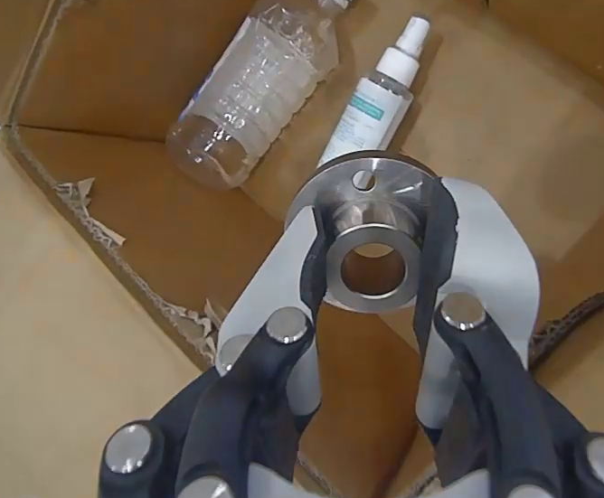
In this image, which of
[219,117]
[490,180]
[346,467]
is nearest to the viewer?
[346,467]

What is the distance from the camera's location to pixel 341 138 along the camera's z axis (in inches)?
11.82

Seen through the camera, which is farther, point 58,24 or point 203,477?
point 58,24

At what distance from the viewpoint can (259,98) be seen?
31.6 cm

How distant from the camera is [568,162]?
255 millimetres

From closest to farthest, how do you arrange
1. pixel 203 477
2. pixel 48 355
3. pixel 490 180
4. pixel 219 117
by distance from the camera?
1. pixel 203 477
2. pixel 48 355
3. pixel 490 180
4. pixel 219 117

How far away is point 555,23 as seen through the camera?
20.9 cm

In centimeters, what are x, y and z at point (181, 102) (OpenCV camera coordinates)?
(-9.4, -11.2, 34.6)

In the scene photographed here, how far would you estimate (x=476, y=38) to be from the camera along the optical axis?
0.273 meters

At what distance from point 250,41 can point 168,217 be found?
133 mm

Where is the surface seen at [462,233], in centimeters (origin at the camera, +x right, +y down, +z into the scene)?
(3.5, -0.3, 9.3)

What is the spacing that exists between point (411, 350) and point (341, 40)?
240 mm

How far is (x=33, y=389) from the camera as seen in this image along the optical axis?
237 millimetres

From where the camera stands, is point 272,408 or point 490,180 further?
point 490,180

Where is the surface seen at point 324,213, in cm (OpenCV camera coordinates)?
(0.5, -1.0, 12.5)

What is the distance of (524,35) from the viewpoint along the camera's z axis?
10.04 inches

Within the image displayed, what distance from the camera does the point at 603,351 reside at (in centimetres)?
12.8

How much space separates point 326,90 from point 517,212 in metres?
0.170

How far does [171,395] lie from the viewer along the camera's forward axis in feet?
0.700

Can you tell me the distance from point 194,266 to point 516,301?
8.37 inches

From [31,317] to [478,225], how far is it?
0.235 metres

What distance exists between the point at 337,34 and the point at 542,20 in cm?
15.5

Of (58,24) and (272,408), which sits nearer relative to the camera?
(272,408)
